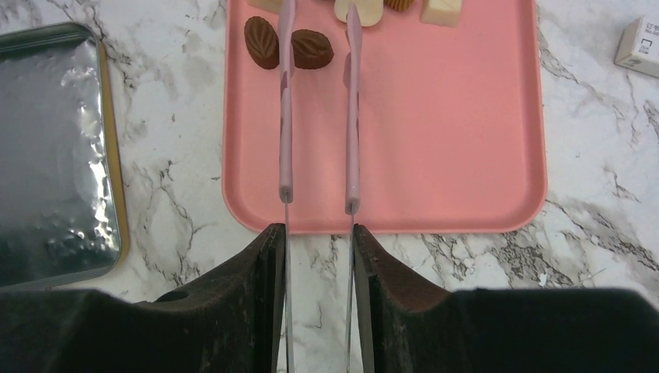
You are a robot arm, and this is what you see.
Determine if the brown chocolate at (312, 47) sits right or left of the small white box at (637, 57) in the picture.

left

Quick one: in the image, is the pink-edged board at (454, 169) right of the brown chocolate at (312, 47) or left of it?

right

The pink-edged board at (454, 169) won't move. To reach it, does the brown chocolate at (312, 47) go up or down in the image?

down

